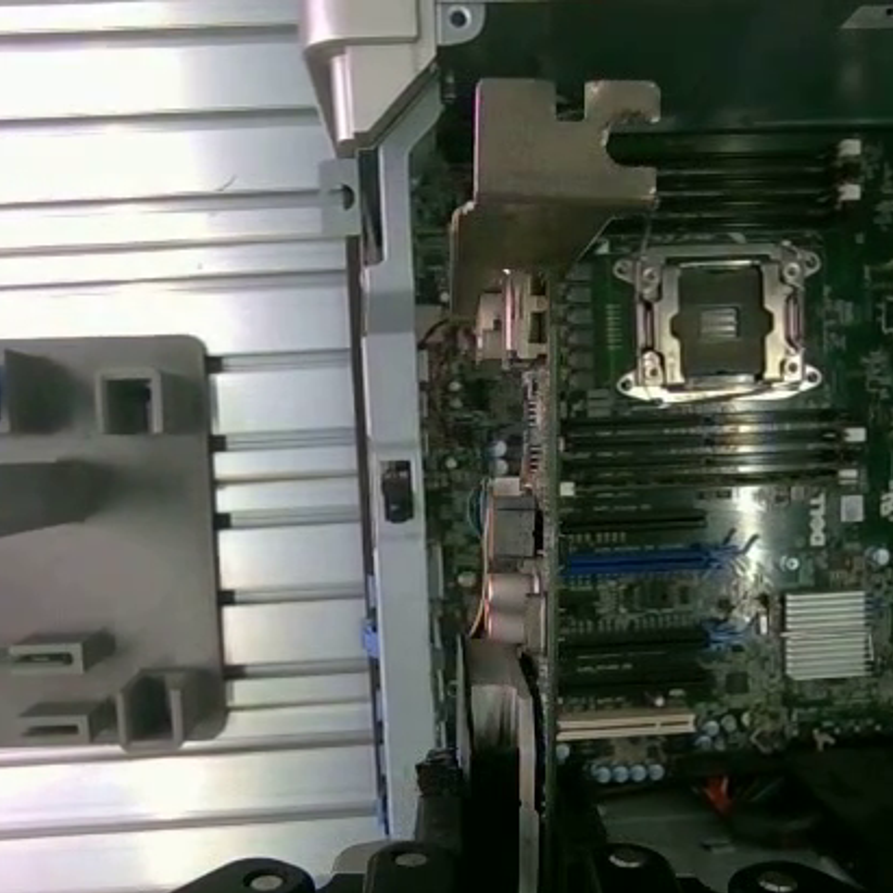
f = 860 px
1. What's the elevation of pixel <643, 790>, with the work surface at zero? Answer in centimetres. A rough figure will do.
Measured up from the work surface, pixel <643, 790> is at 2 centimeters.
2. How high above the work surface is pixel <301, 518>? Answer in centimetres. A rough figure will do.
Measured up from the work surface, pixel <301, 518> is at 0 centimeters.
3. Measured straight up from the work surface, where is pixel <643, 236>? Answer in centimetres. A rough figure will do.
Relative to the work surface, the height of pixel <643, 236> is 2 centimeters.
